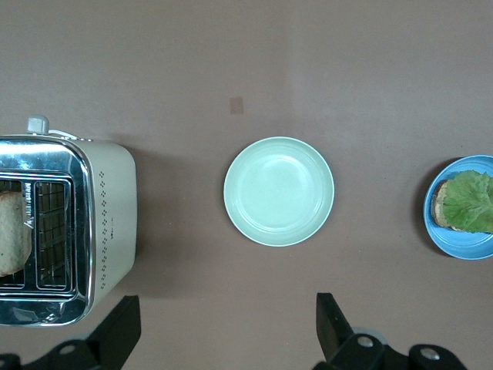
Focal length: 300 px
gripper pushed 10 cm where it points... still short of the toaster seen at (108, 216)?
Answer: yep
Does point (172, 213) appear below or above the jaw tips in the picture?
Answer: above
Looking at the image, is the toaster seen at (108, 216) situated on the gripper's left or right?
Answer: left
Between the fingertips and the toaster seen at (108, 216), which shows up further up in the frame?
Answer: the toaster seen at (108, 216)
